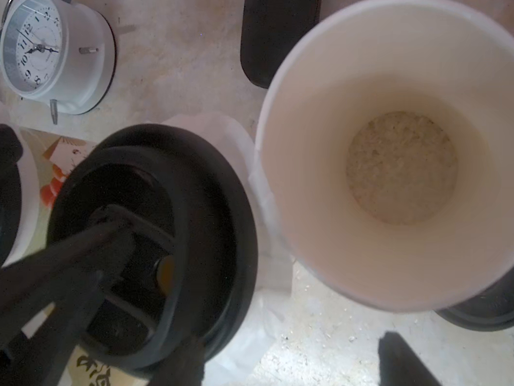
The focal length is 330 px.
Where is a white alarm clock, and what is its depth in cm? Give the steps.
Location: (54, 39)
Opposite edges: (18, 94), (87, 7)
Apparent span = sqrt((87 - 18)^2 + (94 - 7)^2) = 111 px
Actual span: about 11.4 cm
Depth = focal length * actual span / apparent span = 330 * 11.4 / 111 = 33.9 cm
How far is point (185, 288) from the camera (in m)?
0.103
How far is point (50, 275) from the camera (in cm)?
8.9
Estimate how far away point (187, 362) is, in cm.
8.4
